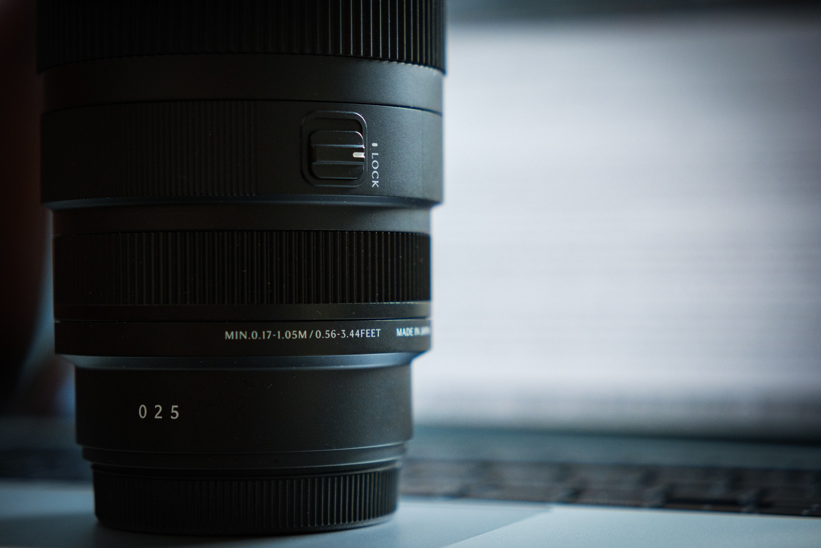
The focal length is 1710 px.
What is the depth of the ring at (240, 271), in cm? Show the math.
Opposite edges: (54, 266), (429, 266)
True size ≈ 6.9 cm
Size in pixels = 429 - 54 = 375 px
Depth = focal length · true size / size in pixels = 1710 · 6.9 / 375 = 31.5 cm
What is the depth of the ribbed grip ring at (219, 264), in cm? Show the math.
Opposite edges: (54, 267), (428, 267)
True size ≈ 6.9 cm
Size in pixels = 428 - 54 = 374 px
Depth = focal length · true size / size in pixels = 1710 · 6.9 / 374 = 31.5 cm
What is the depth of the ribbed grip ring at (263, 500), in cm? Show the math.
Opposite edges: (95, 502), (396, 500)
True size ≈ 5.5 cm
Size in pixels = √((396 - 95)² + (502 - 500)²) = 301 px
Depth = focal length · true size / size in pixels = 1710 · 5.5 / 301 = 31.2 cm
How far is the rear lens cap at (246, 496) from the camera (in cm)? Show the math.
Opposite edges: (95, 502), (398, 500)
True size ≈ 5.6 cm
Size in pixels = √((398 - 95)² + (502 - 500)²) = 303 px
Depth = focal length · true size / size in pixels = 1710 · 5.6 / 303 = 31.6 cm
